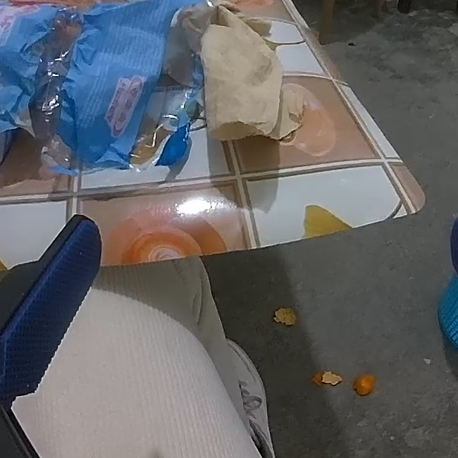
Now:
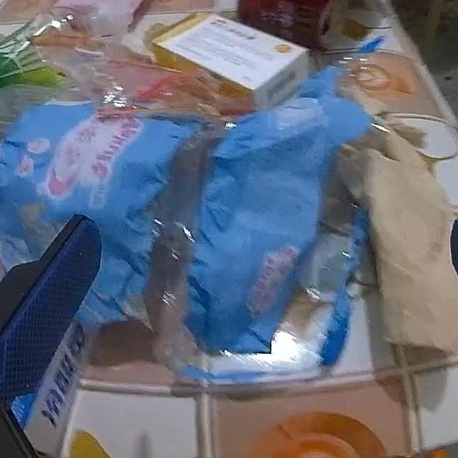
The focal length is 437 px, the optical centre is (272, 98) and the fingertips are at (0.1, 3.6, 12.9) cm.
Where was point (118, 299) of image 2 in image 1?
[11, 113]
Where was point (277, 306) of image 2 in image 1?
[131, 126]
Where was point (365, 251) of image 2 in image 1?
[202, 87]
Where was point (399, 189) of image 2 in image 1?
[227, 39]
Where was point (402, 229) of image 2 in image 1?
[226, 59]
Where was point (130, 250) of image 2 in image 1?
[21, 76]
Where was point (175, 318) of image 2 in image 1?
[50, 125]
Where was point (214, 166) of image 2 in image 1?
[85, 22]
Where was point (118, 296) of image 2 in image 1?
[11, 111]
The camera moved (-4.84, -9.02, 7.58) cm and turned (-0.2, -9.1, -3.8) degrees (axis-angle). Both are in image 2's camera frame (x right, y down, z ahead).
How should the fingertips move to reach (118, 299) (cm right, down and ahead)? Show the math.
In image 1: (11, 113)
Lens distortion: too large to triangulate
Depth by eye: about 16.9 cm
Right of the camera: about -6.8 cm
Down from the camera: about 8.9 cm
From the fingertips = (right, down, depth) - fingertips = (-6.8, 8.9, 16.9) - (0.1, 3.6, 12.9) = (-6.9, 5.3, 4.0) cm
Between the fingers? no
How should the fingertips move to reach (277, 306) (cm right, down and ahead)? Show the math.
In image 1: (131, 126)
Lens distortion: too large to triangulate
Depth by eye: about 19.9 cm
Right of the camera: about 0.2 cm
Down from the camera: about 10.3 cm
From the fingertips = (right, down, depth) - fingertips = (0.2, 10.3, 19.9) - (0.1, 3.6, 12.9) = (0.1, 6.7, 7.0) cm
Between the fingers? no
